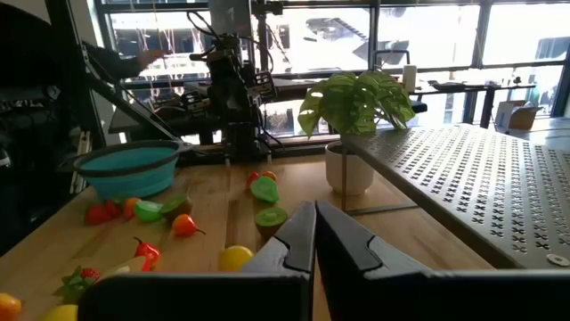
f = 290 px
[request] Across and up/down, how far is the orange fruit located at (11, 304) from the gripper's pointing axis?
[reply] 30.5 cm left and 19.1 cm down.
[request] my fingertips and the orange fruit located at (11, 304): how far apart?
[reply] ~38.3 cm.
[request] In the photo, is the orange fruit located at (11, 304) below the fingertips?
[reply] Yes.
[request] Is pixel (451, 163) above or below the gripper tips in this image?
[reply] Above.
